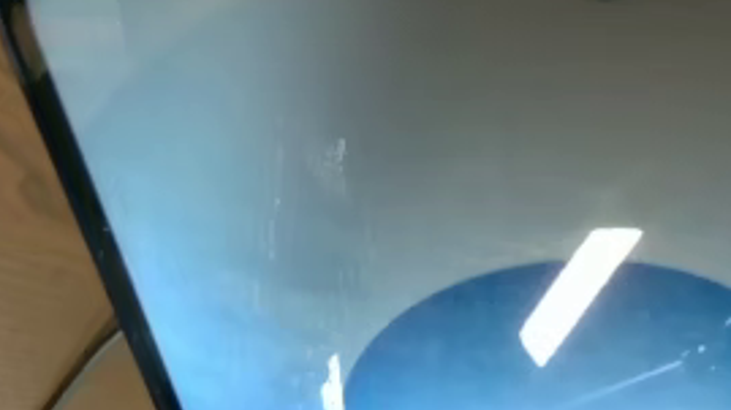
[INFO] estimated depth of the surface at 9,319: 12.7 inches
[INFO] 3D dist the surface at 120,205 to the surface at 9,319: 10.8 inches
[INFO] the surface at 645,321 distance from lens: 2.5 inches
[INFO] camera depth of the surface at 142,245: 2.8 inches
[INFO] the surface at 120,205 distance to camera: 2.7 inches
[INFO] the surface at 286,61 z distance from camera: 2.3 inches
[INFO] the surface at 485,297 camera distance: 2.6 inches
